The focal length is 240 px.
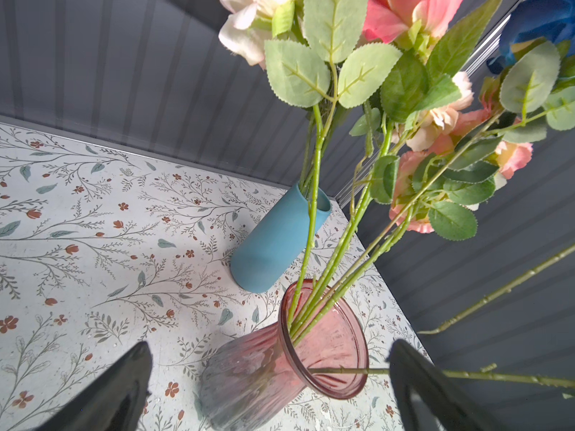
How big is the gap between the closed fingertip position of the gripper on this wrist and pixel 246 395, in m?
0.214

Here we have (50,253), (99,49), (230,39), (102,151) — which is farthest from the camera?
(102,151)

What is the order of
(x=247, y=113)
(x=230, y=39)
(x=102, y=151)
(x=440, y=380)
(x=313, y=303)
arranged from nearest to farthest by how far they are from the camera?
(x=440, y=380) < (x=230, y=39) < (x=313, y=303) < (x=102, y=151) < (x=247, y=113)

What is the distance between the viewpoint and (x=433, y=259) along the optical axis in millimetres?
732

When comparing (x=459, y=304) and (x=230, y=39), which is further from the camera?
(x=459, y=304)

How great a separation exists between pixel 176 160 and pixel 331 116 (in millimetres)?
501

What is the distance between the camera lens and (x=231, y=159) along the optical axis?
664mm

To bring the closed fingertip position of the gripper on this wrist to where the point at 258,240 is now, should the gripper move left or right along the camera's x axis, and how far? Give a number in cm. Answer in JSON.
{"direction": "left", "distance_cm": 4.4}

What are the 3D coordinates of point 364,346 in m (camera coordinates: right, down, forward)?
(0.074, 0.120, 0.242)

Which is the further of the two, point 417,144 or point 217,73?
point 217,73

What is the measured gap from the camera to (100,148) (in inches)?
18.23

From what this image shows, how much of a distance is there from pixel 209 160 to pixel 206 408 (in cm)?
51.5

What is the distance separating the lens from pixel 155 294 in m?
0.358

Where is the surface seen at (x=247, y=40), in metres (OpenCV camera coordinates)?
(-0.029, -0.115, 0.167)

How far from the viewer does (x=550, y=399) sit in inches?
21.80

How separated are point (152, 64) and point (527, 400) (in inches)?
40.61

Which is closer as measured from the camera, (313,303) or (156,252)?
(313,303)

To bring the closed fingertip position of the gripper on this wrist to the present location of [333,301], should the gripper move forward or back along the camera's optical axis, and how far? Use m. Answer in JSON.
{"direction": "forward", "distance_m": 0.163}

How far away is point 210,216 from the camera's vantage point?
52.5 centimetres

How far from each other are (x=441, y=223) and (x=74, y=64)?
591 millimetres

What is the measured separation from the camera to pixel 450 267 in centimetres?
70.0

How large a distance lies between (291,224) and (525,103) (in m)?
0.262

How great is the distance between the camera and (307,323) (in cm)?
26.2

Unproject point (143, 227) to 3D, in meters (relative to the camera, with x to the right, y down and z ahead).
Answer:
(-0.261, 0.020, 0.416)

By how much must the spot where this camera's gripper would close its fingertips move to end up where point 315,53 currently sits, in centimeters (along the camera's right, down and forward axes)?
(2.5, -15.1, 6.7)

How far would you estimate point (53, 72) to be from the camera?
1.276 ft

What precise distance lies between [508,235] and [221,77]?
74.9 cm
